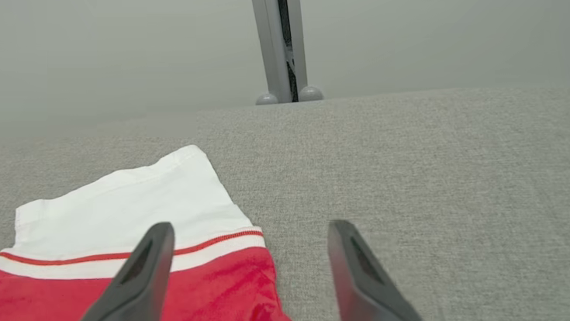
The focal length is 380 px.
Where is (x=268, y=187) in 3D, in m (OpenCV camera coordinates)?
(-0.011, 0.017, 0.249)

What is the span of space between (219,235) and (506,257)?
5.57 inches

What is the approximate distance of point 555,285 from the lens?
0.179 metres

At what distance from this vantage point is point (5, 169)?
12.41 inches

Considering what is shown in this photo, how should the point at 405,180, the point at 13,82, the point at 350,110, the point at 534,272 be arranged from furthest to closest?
the point at 13,82
the point at 350,110
the point at 405,180
the point at 534,272

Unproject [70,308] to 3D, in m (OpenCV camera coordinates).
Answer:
(-0.105, 0.073, 0.178)

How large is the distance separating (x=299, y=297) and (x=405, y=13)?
478mm

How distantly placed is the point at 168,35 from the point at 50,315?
0.486 m

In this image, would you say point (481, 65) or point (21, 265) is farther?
point (481, 65)

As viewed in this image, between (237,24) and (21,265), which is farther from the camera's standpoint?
(237,24)

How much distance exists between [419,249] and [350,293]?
126mm

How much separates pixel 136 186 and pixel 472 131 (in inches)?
9.40

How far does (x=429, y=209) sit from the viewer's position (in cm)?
22.1

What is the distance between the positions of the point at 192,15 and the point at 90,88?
231 millimetres

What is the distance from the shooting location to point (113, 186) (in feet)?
0.864

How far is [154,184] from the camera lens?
0.262 meters

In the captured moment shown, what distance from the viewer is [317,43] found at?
0.586 meters

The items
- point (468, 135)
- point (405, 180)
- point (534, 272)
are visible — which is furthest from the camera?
point (468, 135)

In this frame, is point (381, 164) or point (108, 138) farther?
point (108, 138)

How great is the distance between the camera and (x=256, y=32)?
57.3 centimetres

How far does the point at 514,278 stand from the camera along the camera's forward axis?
0.183 meters

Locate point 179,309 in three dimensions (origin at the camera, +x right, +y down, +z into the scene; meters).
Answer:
(-0.049, 0.070, 0.176)

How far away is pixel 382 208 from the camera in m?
0.224
